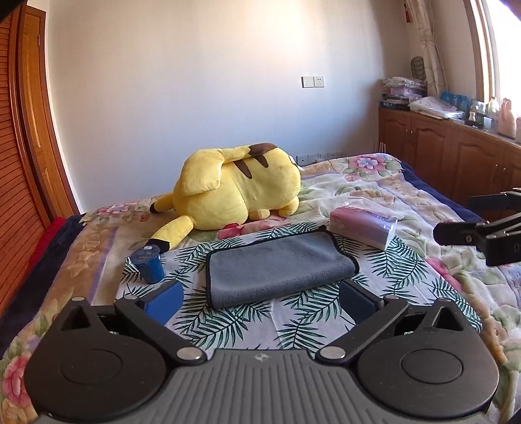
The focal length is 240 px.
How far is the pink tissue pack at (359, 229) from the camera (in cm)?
55.1
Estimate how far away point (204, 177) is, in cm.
60.7
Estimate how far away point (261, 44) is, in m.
1.284
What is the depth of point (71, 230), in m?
0.647
